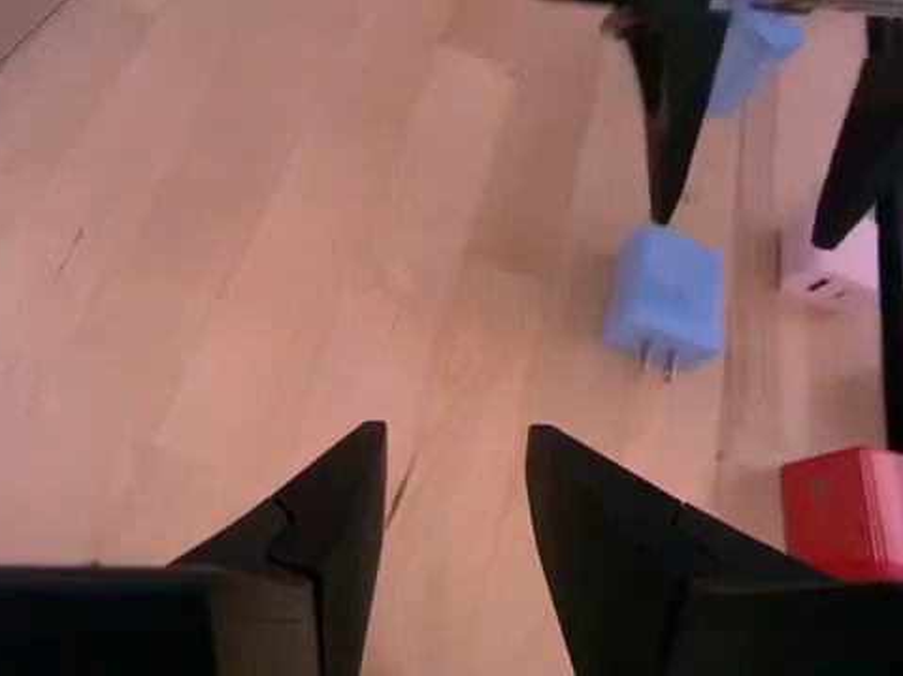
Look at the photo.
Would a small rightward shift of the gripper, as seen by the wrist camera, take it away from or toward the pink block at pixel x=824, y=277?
toward
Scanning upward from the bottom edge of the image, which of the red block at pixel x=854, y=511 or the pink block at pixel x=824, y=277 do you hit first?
the red block
